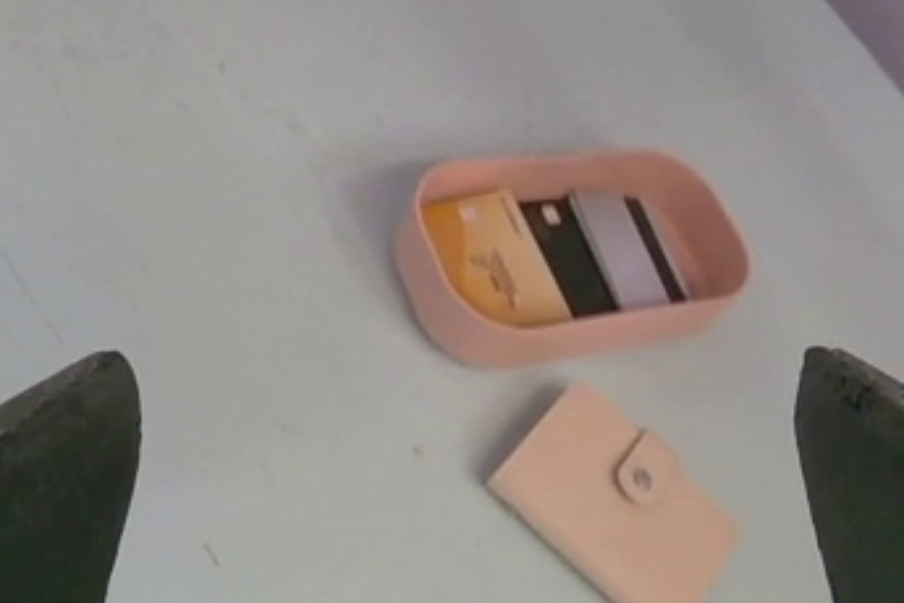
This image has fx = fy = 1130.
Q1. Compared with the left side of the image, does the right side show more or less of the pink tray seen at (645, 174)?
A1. More

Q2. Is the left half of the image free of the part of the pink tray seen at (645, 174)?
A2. Yes

